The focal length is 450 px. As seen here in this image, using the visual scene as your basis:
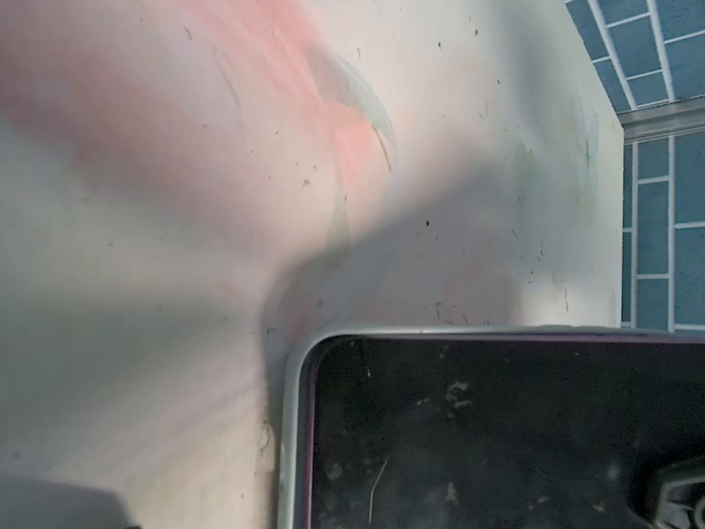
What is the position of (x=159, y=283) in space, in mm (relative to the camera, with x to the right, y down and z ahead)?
(-44, 4, 98)

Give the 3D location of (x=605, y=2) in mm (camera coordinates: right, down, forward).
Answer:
(232, -225, 451)

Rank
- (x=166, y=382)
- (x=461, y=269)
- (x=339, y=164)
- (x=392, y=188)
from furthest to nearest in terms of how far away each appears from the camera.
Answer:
(x=461, y=269) → (x=392, y=188) → (x=339, y=164) → (x=166, y=382)

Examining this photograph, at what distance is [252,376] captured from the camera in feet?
0.391

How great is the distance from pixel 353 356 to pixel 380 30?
0.388 ft

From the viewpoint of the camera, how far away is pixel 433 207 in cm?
20.4

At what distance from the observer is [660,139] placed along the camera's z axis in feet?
2.202

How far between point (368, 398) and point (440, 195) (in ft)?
0.376

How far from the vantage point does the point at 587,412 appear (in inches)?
5.42

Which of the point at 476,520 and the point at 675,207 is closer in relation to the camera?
the point at 476,520

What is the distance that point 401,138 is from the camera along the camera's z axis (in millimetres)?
185

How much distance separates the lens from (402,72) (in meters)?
0.186

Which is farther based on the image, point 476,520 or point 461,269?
point 461,269

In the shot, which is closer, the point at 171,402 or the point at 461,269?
the point at 171,402

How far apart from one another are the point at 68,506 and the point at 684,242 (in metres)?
0.746

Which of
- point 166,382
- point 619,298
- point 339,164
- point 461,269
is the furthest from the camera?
point 619,298

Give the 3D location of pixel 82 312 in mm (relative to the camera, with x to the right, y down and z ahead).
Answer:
(-54, 9, 85)

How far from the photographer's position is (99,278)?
8.8 centimetres

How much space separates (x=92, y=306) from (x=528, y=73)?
0.310 meters

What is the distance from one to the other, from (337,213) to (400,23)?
0.086 m

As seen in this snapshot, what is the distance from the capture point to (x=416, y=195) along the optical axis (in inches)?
7.57

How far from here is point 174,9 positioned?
10.4 centimetres

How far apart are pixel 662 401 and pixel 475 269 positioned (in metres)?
0.107
